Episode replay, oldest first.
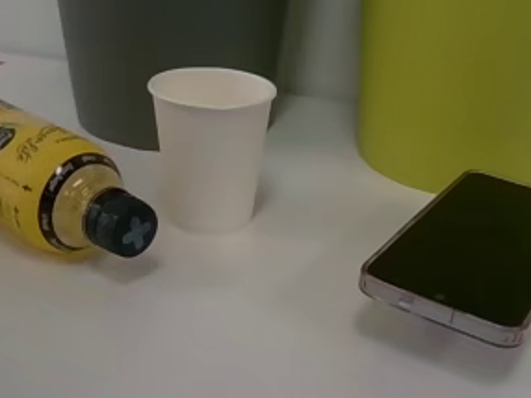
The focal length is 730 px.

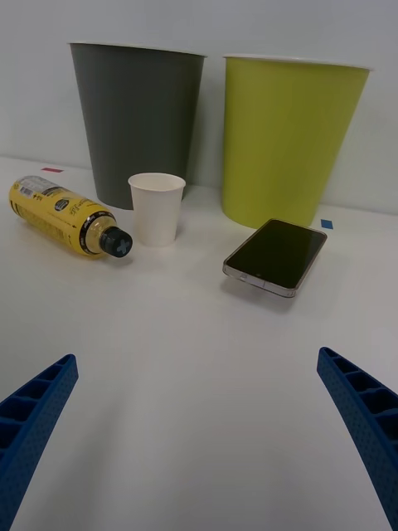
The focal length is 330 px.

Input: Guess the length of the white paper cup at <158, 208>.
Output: Around 0.101 meters long.
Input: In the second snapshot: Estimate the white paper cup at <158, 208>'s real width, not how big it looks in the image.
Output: Maybe 0.060 meters.
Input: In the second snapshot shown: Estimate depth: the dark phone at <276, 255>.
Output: Depth: 0.361 meters.
